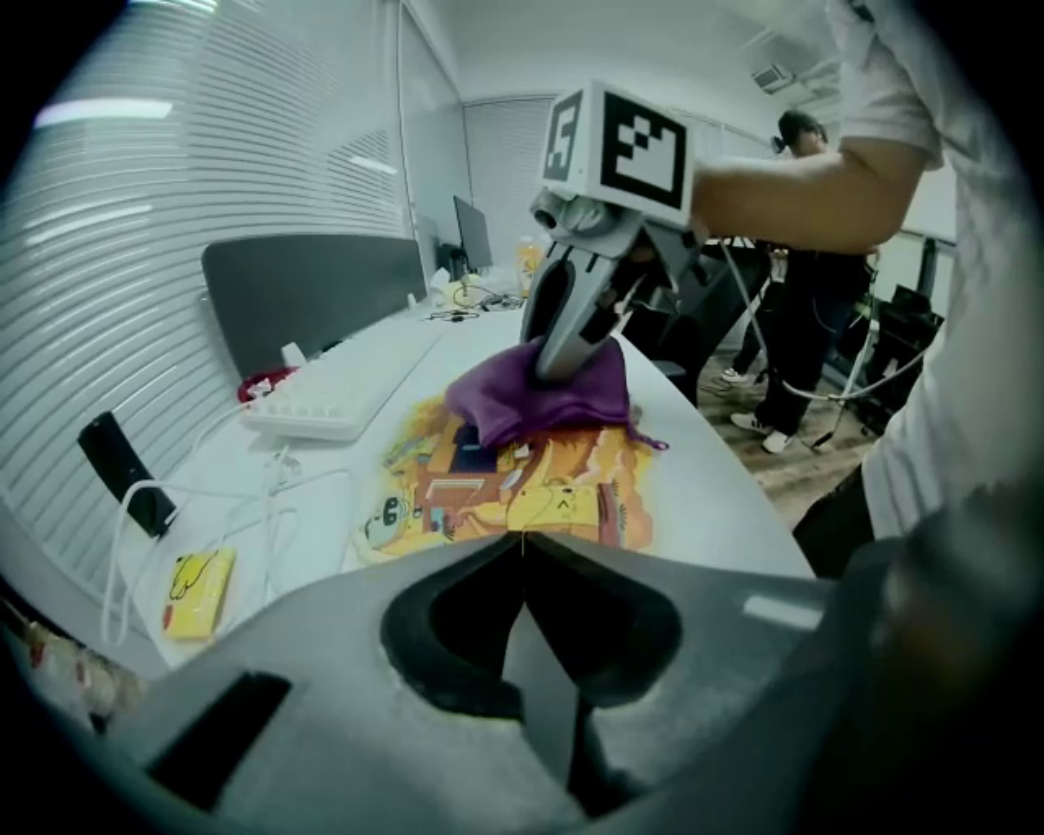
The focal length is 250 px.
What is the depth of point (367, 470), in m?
0.163
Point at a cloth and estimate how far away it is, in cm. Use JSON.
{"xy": [545, 392], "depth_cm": 18.7}
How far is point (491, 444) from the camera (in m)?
0.165
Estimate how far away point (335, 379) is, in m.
0.226
